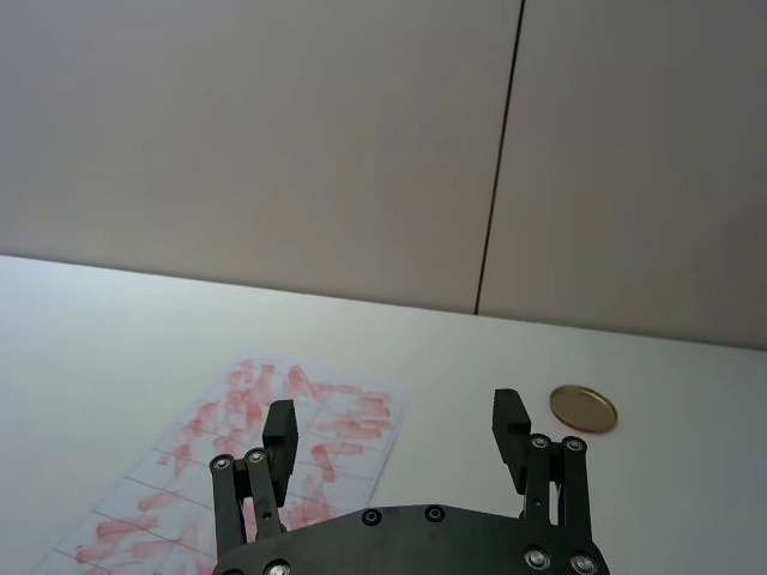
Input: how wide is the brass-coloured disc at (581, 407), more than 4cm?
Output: Yes
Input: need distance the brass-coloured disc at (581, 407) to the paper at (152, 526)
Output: 40.3cm
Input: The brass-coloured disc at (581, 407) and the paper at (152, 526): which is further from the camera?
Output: The brass-coloured disc
